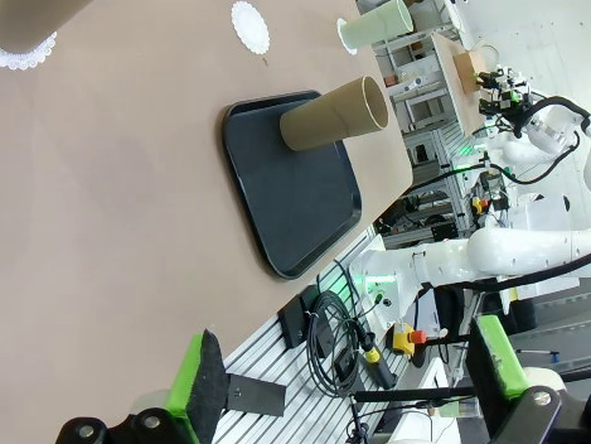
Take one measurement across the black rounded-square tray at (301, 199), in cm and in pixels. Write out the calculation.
Physical size ≈ 26.5 cm
Edges: (266, 98), (322, 254)
Size in pixels = √((322 - 266)² + (254 - 98)²) = 166 px
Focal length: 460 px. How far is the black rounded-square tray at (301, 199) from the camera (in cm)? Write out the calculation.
Depth = focal length × physical size / size in pixels = 460 × 26.5 / 166 = 73.4 cm
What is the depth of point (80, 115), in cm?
41.7
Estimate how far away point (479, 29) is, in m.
4.58
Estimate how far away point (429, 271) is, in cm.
109.8
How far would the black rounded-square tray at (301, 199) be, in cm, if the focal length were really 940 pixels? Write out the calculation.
Depth = focal length × physical size / size in pixels = 940 × 26.5 / 166 = 150.1 cm
